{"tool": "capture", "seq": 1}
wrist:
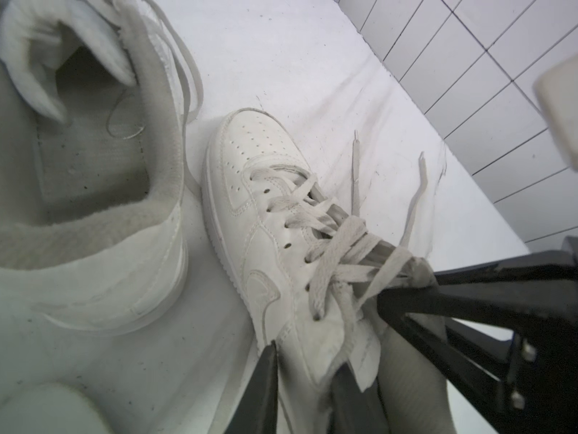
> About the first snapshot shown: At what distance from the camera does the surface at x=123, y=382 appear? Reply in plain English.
14.4 centimeters or so.
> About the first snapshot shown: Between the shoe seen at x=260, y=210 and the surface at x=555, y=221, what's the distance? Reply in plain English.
The distance is about 49.3 centimeters.
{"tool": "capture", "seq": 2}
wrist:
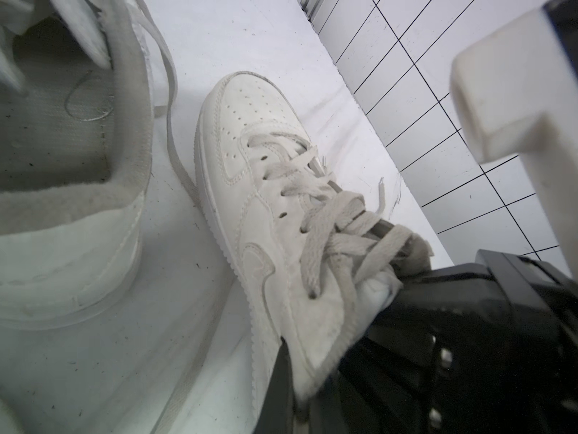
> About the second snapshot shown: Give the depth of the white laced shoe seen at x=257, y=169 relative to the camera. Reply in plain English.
Around 13.4 centimeters.
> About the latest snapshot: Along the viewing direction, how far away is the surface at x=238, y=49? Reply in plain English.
Somewhere near 31.8 centimeters.
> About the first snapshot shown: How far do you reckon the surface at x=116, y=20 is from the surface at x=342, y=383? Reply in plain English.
The distance is about 15.2 centimeters.
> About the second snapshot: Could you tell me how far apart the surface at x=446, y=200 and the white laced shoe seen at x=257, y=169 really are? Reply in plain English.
Approximately 45.6 centimeters.
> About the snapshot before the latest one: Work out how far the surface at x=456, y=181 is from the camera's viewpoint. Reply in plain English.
35.4 centimeters from the camera.
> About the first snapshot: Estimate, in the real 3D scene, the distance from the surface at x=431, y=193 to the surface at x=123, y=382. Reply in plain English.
approx 35.4 centimeters
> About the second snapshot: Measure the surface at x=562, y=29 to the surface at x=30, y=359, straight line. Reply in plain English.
Looks like 24.1 centimeters.
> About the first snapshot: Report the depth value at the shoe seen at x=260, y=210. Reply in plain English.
About 14.7 centimeters from the camera.
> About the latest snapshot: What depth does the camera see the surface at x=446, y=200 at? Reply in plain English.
Looks like 45.9 centimeters.
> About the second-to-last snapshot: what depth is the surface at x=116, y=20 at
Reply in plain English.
10.3 centimeters from the camera.
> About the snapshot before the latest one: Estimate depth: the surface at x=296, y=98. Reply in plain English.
Somewhere near 29.4 centimeters.
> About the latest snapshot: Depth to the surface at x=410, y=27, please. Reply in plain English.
I'd estimate 43.4 centimeters.
